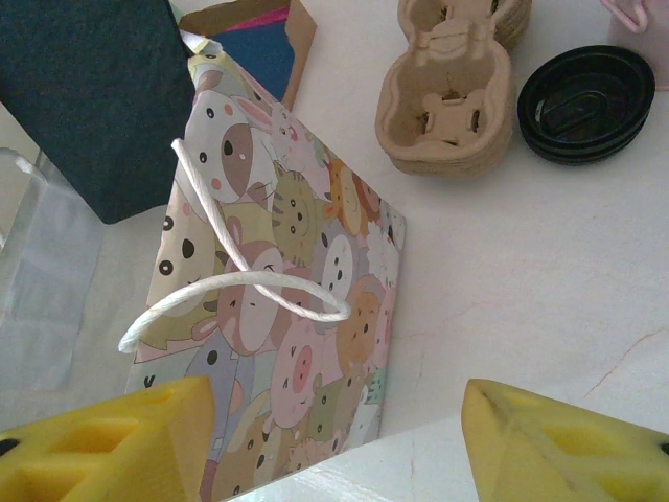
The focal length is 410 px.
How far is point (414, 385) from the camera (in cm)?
35.8
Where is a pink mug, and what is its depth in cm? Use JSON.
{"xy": [640, 21], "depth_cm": 27.6}
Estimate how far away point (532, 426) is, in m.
0.069
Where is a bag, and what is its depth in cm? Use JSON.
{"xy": [294, 368], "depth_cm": 22.6}
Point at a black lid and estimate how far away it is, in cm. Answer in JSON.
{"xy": [583, 105], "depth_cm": 32.6}
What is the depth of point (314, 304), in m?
0.231
